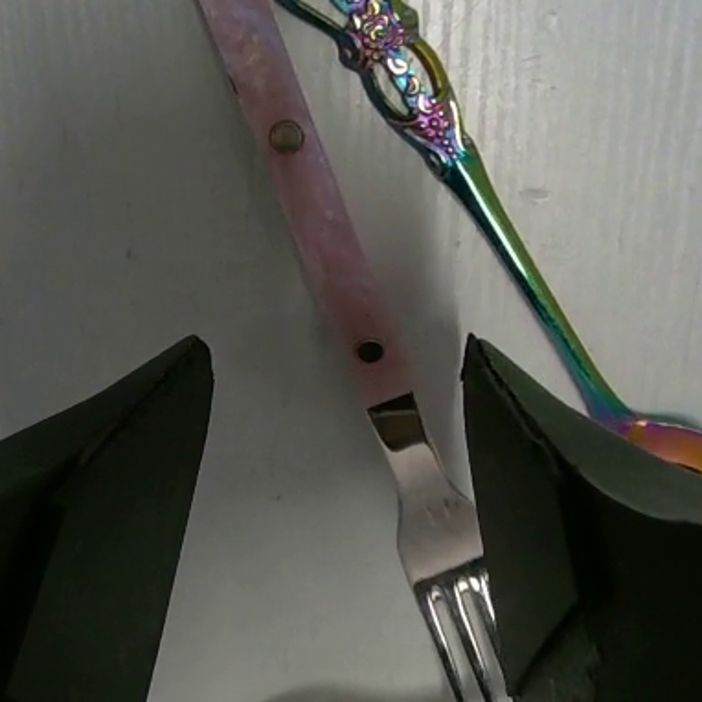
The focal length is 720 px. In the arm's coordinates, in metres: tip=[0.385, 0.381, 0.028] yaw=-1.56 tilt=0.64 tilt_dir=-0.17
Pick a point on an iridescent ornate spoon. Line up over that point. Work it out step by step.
Iridescent ornate spoon: at (403, 78)
Going straight down, the gripper lands at: (335, 351)
Gap right in the picture ≈ 0.014 m
Gap up in the picture ≈ 0.055 m
Picture right, in the arm's axes = (cos(yaw), sin(yaw)) = (cos(-1.56), sin(-1.56)) = (0.011, -1.000)
Picture up, in the arm's axes = (-sin(yaw), cos(yaw)) = (1.000, 0.011)
Move = gap right × picture right + gap up × picture up = 0.014 × (0.011, -1.000) + 0.055 × (1.000, 0.011) = (0.055, -0.013) m
Target = tip + move = (0.385, 0.381) + (0.055, -0.013) = (0.440, 0.368) m
Length of the move = √(0.055² + (-0.013)²) = 0.057 m
Lined up before moving (within 0.02 m)? 0.057 ≥ 0.02, so no
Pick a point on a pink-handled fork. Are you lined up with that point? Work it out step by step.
Pink-handled fork: at (304, 169)
Going straight down, the gripper lands at: (335, 351)
Gap right in the picture ≈ -0.007 m
Gap up in the picture ≈ 0.037 m
Picture right, in the arm's axes = (cos(yaw), sin(yaw)) = (cos(-1.56), sin(-1.56)) = (0.011, -1.000)
Picture up, in the arm's axes = (-sin(yaw), cos(yaw)) = (1.000, 0.011)
Move = gap right × picture right + gap up × picture up = -0.007 × (0.011, -1.000) + 0.037 × (1.000, 0.011) = (0.037, 0.007) m
Target = tip + move = (0.385, 0.381) + (0.037, 0.007) = (0.422, 0.388) m
Length of the move = √(0.037² + 0.007²) = 0.038 m
Lined up (within 0.02 m)? 0.038 ≥ 0.02, so no
